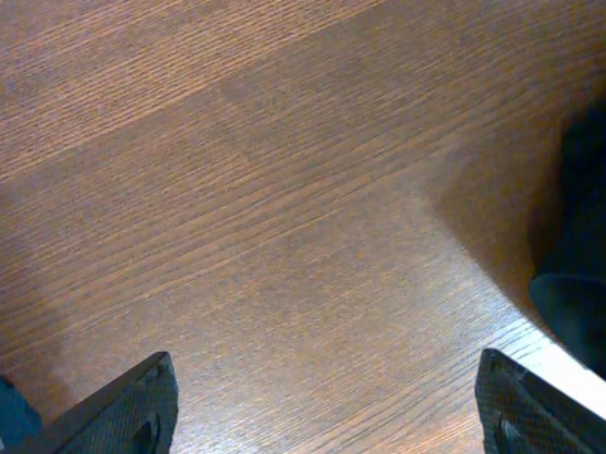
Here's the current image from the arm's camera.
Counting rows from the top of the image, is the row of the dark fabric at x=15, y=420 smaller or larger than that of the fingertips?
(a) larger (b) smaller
a
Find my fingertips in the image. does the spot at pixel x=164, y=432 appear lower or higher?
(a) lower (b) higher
a
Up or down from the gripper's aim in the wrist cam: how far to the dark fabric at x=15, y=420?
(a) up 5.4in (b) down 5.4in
b
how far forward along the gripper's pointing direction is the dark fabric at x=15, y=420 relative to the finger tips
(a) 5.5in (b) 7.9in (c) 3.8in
c
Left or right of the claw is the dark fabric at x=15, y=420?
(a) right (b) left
b
